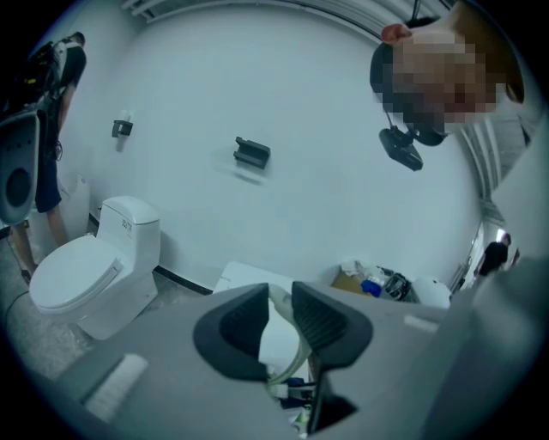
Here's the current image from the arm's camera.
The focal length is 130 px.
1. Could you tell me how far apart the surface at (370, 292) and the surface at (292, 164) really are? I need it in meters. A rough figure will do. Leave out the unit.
0.81
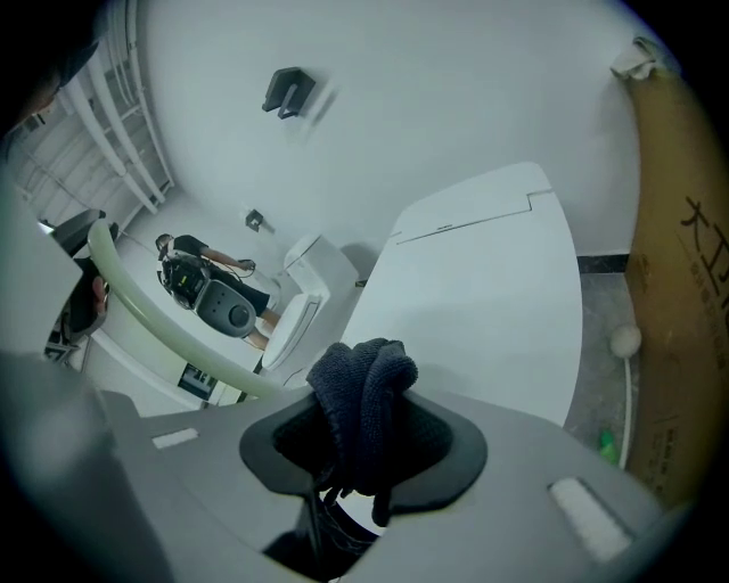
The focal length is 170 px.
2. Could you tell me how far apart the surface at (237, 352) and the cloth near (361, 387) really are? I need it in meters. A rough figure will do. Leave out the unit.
2.72
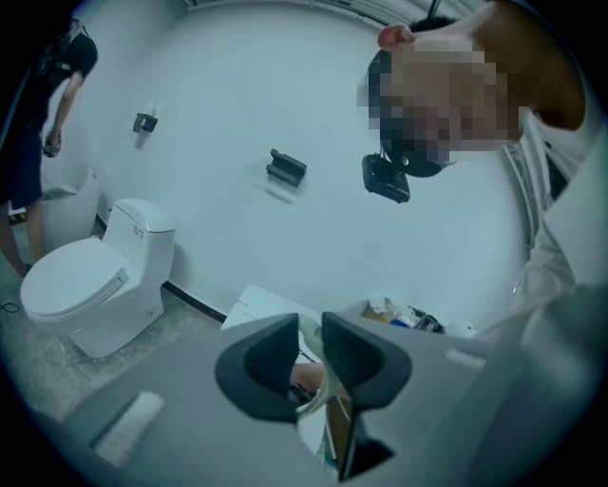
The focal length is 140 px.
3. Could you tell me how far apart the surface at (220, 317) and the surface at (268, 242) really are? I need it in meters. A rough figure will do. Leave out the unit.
0.65
